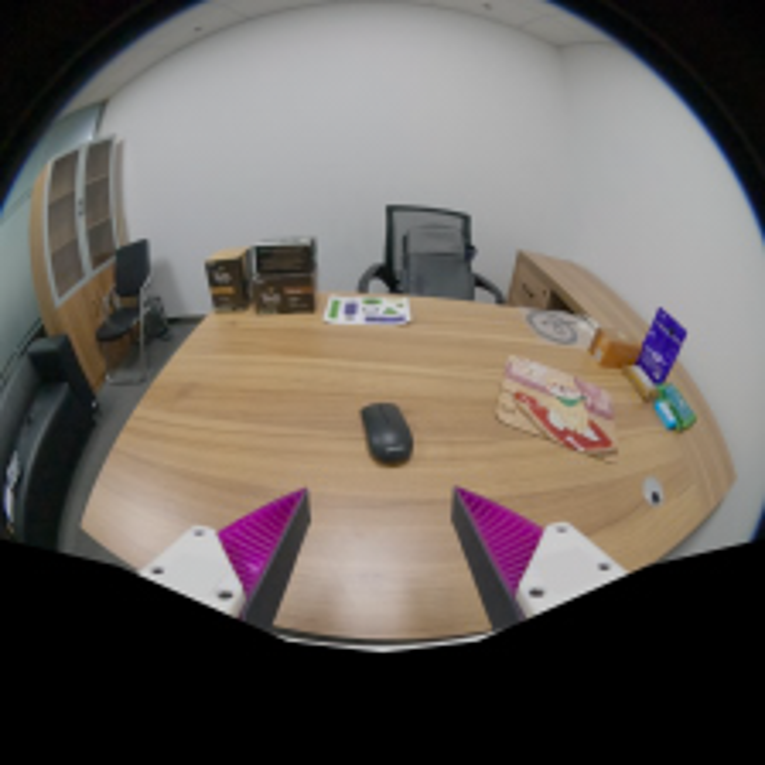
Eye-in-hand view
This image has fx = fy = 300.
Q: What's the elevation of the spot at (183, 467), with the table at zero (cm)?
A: Measured up from the table, the spot at (183, 467) is at 0.0 centimeters.
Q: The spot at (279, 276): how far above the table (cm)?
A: Relative to the table, the height of the spot at (279, 276) is 9.5 centimeters.
